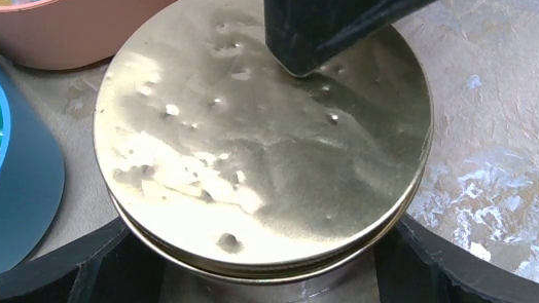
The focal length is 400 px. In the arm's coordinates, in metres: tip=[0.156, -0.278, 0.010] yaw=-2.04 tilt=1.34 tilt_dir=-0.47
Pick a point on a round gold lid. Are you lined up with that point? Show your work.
Round gold lid: pixel (251, 166)
Where the gripper would land if lowered straight down: (273, 208)
Error right in the image ~ -0.001 m
Error up in the image ~ -0.012 m (as if seen from straight overhead; perspective puts the point's pixel above the landing spot)
Image right, in the arm's axes = (cos(yaw), sin(yaw)) = (cos(-2.04), sin(-2.04)) = (-0.452, -0.892)
Image up, in the arm's axes = (-sin(yaw), cos(yaw)) = (0.892, -0.452)
Move = error right * image right + error up * image up = -0.001 * (-0.452, -0.892) + (-0.012) * (0.892, -0.452) = (-0.010, 0.006) m
Goal = tip + move = (0.156, -0.278) + (-0.010, 0.006) = (0.146, -0.272) m
Distance to move = sqrt((-0.010)**2 + 0.006**2) = 0.012 m
Lined up (within 0.02 m)? 0.012 < 0.02, so yes
